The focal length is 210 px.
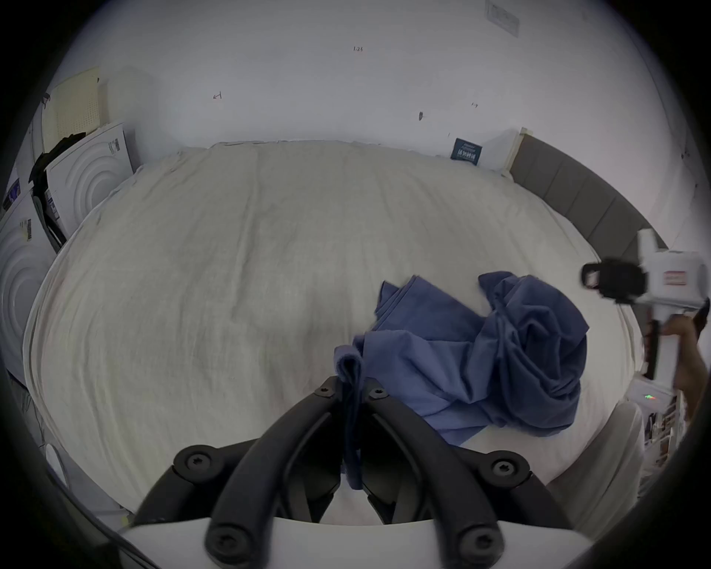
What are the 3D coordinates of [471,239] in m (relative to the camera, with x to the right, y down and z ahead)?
(0.222, -0.089, 0.361)

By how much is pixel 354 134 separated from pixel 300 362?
3.350 ft

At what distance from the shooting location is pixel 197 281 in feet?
0.73

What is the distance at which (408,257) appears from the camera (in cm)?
30.1

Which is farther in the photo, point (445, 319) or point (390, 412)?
point (445, 319)

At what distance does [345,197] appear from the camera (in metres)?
0.39

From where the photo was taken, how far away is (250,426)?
141mm

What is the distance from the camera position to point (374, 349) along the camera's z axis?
7.22 inches

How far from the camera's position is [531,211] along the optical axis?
0.55m

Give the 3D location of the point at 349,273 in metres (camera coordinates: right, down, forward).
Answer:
(-0.008, -0.015, 0.265)

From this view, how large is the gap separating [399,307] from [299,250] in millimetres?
152

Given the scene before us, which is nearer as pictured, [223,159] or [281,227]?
[281,227]

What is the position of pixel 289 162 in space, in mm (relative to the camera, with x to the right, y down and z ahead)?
(-184, -343, 504)

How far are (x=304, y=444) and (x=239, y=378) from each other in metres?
0.15

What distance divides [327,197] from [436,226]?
0.21 m

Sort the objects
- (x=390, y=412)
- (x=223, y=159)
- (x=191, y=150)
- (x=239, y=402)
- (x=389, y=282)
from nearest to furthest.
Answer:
(x=390, y=412)
(x=239, y=402)
(x=389, y=282)
(x=223, y=159)
(x=191, y=150)

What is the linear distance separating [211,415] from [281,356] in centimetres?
9.2

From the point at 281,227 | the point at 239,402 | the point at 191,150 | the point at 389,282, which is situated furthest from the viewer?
the point at 191,150

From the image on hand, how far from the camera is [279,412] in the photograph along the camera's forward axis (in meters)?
0.15

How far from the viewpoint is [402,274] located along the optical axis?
27.8cm

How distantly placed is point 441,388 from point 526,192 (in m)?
1.04

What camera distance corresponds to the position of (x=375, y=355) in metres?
0.18

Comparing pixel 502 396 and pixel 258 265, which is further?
pixel 258 265
